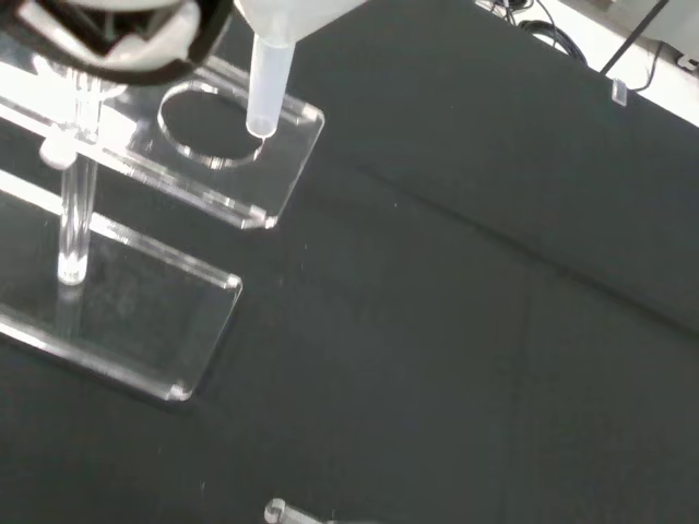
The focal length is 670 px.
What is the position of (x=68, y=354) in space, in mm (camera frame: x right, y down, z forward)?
(-170, 55, 402)

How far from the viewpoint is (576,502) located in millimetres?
482

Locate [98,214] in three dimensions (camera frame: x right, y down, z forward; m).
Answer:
(-0.174, -0.034, 0.461)

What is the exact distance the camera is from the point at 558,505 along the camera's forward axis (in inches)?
18.70

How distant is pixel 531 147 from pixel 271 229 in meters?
0.317

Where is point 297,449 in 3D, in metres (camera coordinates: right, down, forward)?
(-0.035, 0.118, 0.424)

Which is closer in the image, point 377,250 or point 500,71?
point 377,250

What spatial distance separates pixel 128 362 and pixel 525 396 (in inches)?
11.51

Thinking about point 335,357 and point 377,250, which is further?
point 377,250

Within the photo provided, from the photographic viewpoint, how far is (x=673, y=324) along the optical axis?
62.4 centimetres

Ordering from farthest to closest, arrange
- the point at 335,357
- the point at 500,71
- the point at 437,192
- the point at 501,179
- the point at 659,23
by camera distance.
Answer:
the point at 659,23
the point at 500,71
the point at 501,179
the point at 437,192
the point at 335,357

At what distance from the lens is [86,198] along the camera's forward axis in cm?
35.4

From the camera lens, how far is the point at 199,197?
271 mm

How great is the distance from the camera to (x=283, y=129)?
11.84 inches

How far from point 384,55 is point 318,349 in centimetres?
34.9

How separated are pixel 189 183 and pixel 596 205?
1.682ft

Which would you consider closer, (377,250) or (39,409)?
(39,409)

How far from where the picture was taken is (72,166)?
328mm

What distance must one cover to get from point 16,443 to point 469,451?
286 mm

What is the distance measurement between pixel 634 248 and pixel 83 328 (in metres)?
0.511

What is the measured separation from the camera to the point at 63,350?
402 millimetres

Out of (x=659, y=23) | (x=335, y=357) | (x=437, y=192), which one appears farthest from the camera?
(x=659, y=23)

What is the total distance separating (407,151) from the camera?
61.5 centimetres
